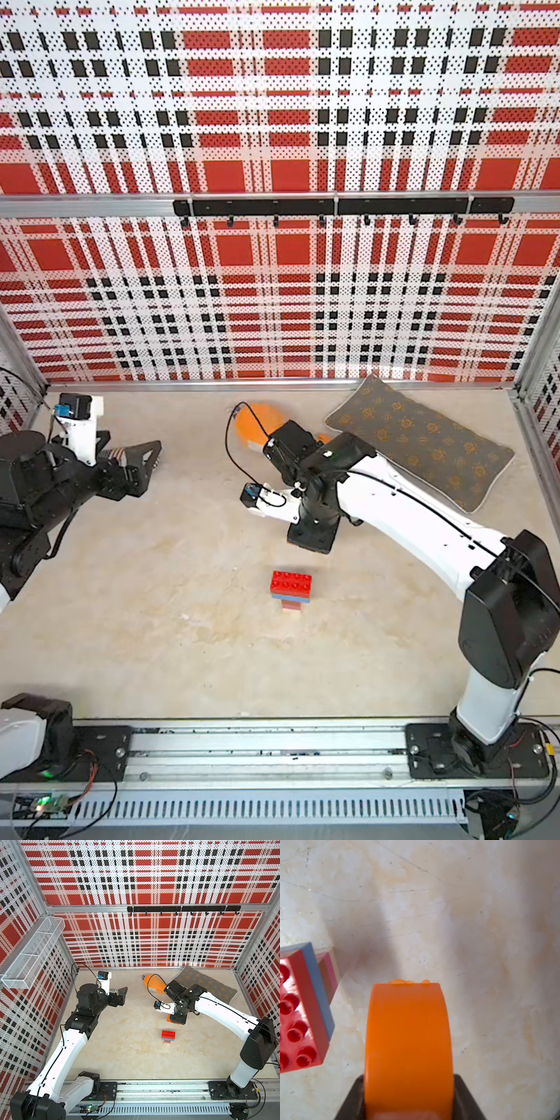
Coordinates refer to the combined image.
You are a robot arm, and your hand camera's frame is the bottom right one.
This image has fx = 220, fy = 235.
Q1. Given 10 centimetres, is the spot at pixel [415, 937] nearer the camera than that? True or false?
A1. False.

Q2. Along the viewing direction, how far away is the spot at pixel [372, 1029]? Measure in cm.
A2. About 8.5 centimetres.

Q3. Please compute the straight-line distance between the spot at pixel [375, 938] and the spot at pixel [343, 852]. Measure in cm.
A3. About 7.4 centimetres.

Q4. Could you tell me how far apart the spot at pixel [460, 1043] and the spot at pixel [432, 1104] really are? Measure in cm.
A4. About 19.4 centimetres.

